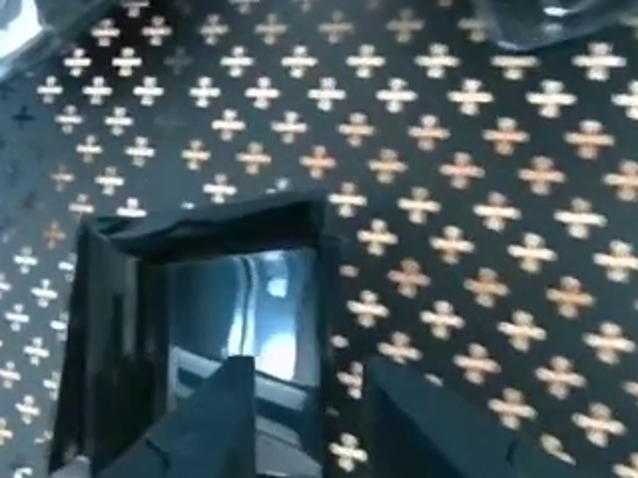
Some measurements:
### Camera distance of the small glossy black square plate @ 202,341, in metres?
0.142

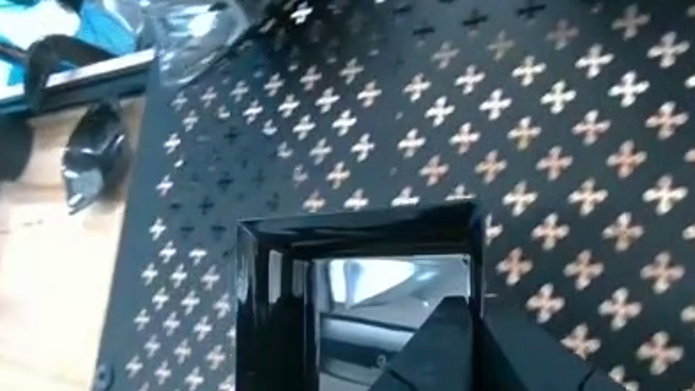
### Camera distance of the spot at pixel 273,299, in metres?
0.128

